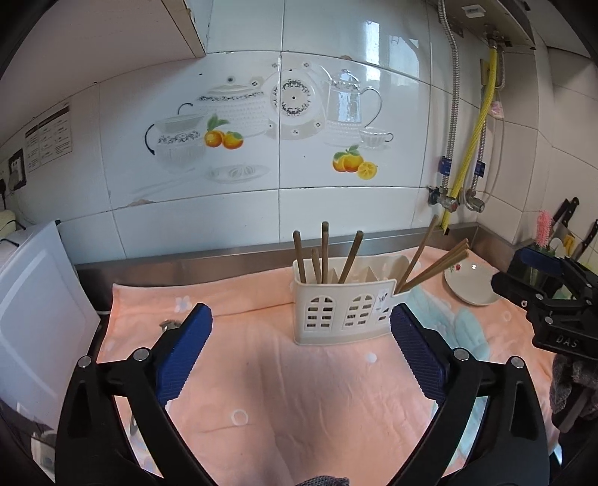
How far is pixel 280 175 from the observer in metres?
0.389

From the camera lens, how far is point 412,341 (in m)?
0.088

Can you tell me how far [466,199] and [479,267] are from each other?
0.199 meters

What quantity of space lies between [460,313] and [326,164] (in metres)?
0.442

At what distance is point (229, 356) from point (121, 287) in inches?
10.44

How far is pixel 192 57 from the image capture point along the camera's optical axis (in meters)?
0.243

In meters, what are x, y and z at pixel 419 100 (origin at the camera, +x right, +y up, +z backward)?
(0.251, 0.301, -0.374)

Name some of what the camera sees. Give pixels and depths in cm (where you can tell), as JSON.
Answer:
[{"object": "tiled wall", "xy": [336, 209], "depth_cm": 45.2}, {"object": "white appliance", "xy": [33, 299]}, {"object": "pink towel", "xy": [299, 392], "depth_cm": 28.8}]

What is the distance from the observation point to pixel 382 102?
1.190 feet

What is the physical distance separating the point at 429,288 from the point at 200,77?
2.131 feet

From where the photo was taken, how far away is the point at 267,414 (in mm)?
253

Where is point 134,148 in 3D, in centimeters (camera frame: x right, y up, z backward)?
(-27.9, 15.6, -28.8)

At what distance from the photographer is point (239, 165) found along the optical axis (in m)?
0.361

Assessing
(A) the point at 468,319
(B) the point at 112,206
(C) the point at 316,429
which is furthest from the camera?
(A) the point at 468,319

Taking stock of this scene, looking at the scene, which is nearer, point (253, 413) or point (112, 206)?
point (253, 413)

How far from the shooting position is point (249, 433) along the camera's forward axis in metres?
0.222

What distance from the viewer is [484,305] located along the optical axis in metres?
0.406

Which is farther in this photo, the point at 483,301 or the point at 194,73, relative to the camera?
the point at 483,301
